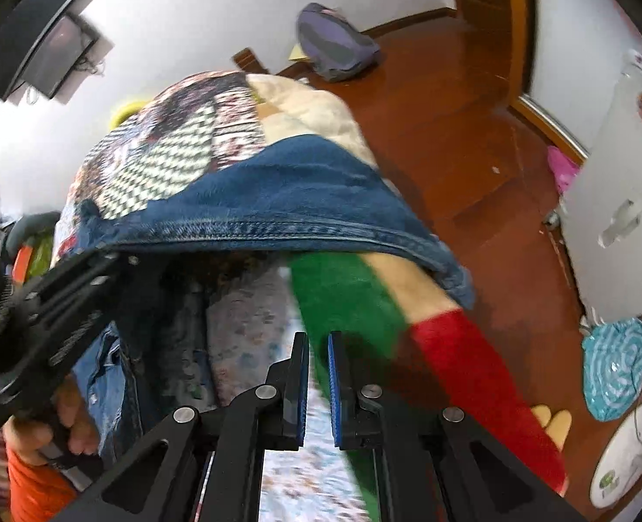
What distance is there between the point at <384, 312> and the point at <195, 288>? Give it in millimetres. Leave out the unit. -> 166
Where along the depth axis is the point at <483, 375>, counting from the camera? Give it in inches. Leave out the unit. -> 4.5
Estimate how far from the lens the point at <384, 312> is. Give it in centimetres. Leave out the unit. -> 13.1
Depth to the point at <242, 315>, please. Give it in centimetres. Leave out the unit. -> 18.9
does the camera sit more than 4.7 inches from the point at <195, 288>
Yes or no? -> yes
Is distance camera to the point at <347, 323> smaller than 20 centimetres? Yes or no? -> yes
